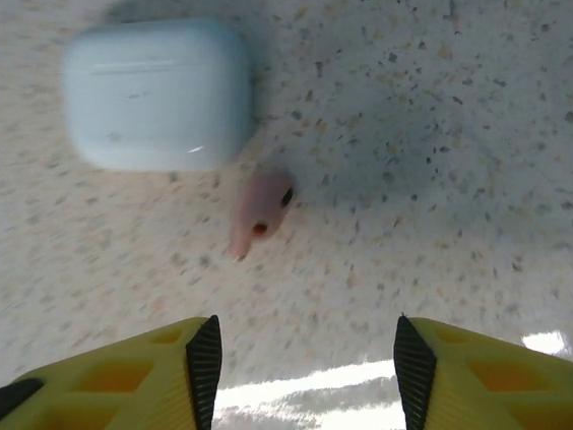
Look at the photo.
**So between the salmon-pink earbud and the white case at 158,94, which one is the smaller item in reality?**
salmon-pink earbud

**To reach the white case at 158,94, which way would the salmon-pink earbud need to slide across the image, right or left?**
left

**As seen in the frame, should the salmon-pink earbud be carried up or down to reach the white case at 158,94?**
up

